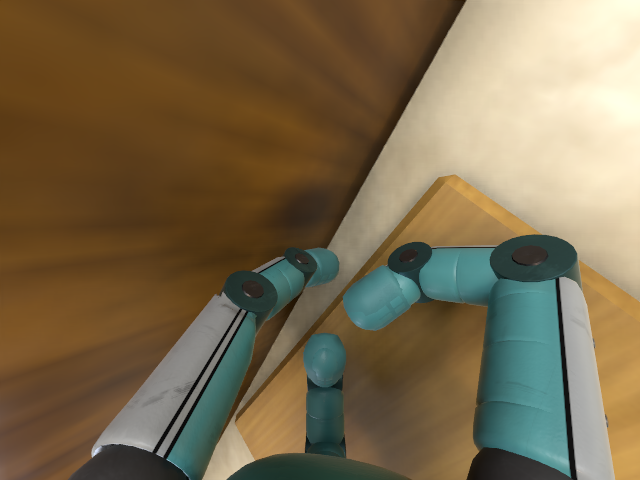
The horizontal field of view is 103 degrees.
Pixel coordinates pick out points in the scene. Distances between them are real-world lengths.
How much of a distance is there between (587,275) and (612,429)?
0.053 metres

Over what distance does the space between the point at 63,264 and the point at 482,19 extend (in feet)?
0.575

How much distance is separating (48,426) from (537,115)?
0.224 metres

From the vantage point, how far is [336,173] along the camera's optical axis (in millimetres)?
133

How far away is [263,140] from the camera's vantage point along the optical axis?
0.288 ft

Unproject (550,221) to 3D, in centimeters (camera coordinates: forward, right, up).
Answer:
(10.4, 9.3, 0.7)

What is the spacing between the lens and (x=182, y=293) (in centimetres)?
10.5

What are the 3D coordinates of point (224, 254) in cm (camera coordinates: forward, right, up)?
(10.8, -4.0, -0.6)

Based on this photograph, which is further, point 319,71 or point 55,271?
point 319,71

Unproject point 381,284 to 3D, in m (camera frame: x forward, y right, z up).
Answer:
(0.091, 0.022, -0.016)

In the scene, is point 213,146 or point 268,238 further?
point 268,238

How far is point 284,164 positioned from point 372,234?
0.070 metres

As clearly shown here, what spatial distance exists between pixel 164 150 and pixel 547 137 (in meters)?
0.137

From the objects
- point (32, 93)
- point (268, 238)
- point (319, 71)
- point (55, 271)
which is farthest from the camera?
point (268, 238)

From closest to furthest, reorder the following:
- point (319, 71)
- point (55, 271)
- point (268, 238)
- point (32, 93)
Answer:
point (32, 93), point (55, 271), point (319, 71), point (268, 238)

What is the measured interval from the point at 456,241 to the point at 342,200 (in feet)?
0.225

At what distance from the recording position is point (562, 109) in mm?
99

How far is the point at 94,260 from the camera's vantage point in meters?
0.071

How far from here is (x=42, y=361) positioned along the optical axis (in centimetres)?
7.8

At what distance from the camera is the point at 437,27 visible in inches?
4.70

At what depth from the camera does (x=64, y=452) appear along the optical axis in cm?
11.2

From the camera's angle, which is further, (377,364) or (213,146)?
(377,364)

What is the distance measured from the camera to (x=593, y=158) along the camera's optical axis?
95 millimetres
